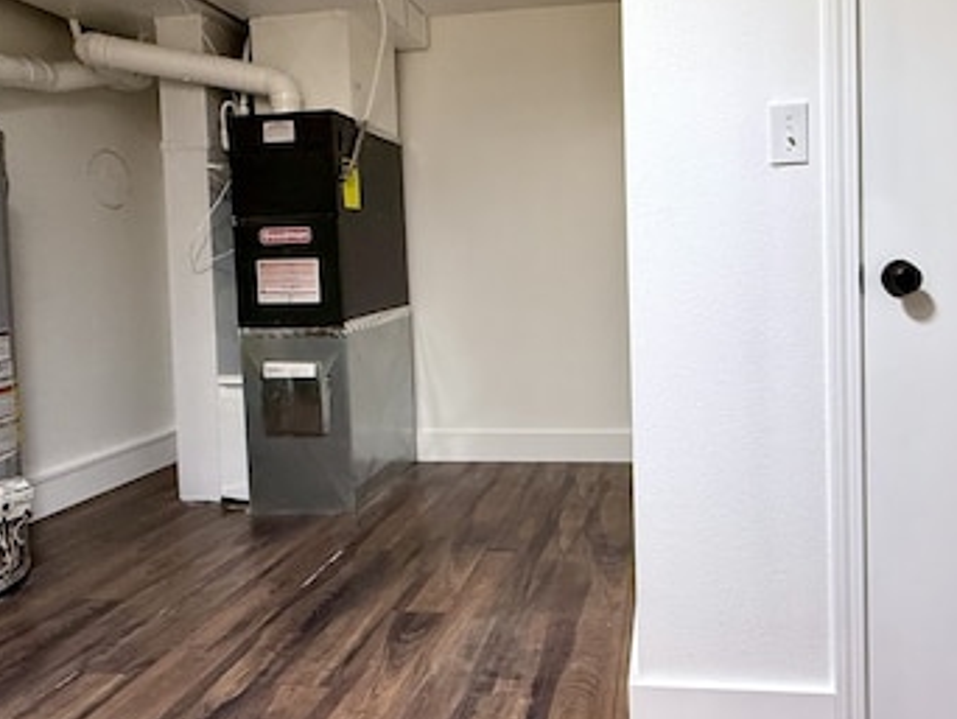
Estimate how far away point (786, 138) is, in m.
1.34
